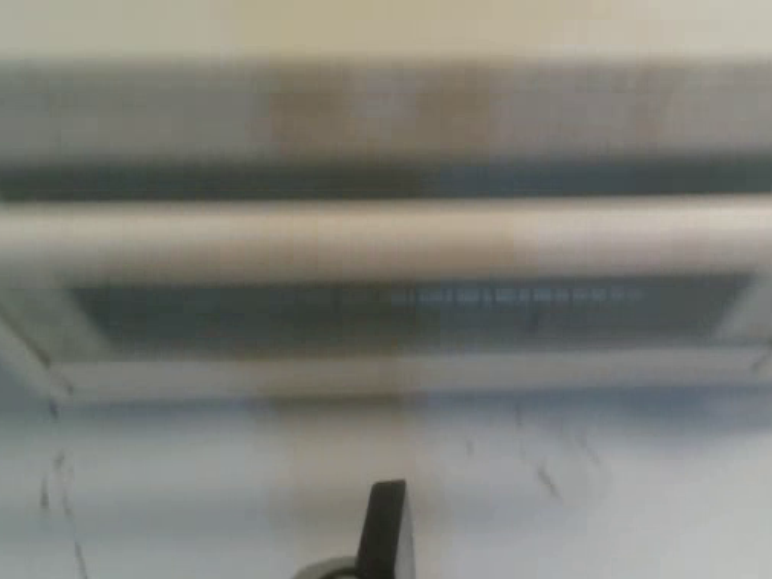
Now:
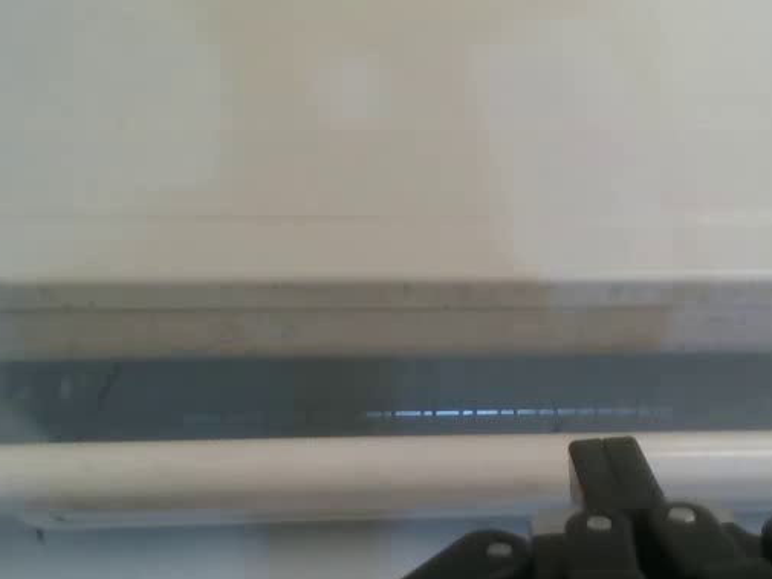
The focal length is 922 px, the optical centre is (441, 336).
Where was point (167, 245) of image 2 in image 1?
[137, 28]
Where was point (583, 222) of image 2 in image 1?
[522, 7]
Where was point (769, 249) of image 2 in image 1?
[697, 29]
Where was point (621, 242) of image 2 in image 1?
[557, 23]
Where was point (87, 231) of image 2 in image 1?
[67, 19]
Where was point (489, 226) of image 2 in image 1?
[434, 11]
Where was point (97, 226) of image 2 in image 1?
[75, 15]
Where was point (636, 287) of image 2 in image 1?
[571, 64]
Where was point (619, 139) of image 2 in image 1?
out of view
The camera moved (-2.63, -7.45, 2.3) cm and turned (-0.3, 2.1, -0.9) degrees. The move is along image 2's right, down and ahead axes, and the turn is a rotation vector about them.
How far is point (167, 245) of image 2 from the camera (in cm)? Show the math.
Match in image 1: (137, 28)
Lens distortion: small
With the camera's turn undone = (137, 28) rotated by (0.3, -2.1, 0.9) degrees = (103, 14)
Shift in y = 14 - 245 = -231 px
Pixels from centre = 14 - 336 = -322 px
Depth = (focal length * move down - pixels from centre * move ahead) / shift = (922 * (-7.45) - (-322) * 2.3) / (-231) = (-6868.9 - (-740.6)) / (-231) = -6128.3 / (-231) = 26.5 cm
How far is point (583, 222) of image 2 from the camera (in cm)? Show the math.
Match in image 1: (522, 7)
Lens distortion: small
With the camera's turn undone = (522, 7) rotated by (0.3, -2.1, 0.9) degrees = (493, 3)
Shift in y = 3 - 222 = -219 px
Pixels from centre = 3 - 336 = -333 px
Depth = (focal length * move down - pixels from centre * move ahead) / shift = (922 * (-7.45) - (-333) * 2.3) / (-219) = (-6868.9 - (-765.9)) / (-219) = -6103 / (-219) = 27.9 cm
